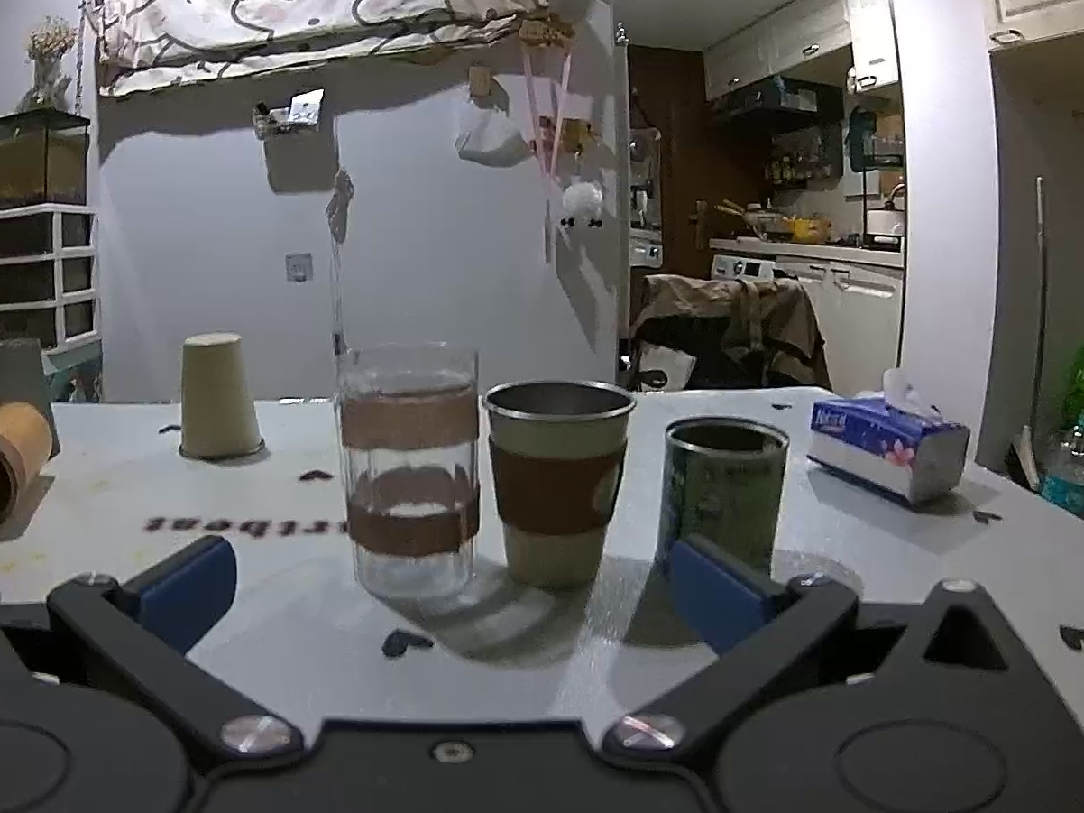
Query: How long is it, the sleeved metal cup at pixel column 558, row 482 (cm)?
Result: roughly 12.0 cm
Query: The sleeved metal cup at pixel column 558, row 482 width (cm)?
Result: roughly 6.6 cm
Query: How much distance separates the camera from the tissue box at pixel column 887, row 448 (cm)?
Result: roughly 42.3 cm
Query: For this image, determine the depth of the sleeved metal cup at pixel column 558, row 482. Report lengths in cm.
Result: roughly 33.2 cm
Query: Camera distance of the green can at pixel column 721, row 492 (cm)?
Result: roughly 32.7 cm
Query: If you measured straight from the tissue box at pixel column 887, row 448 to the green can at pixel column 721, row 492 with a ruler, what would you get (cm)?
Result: roughly 20.6 cm
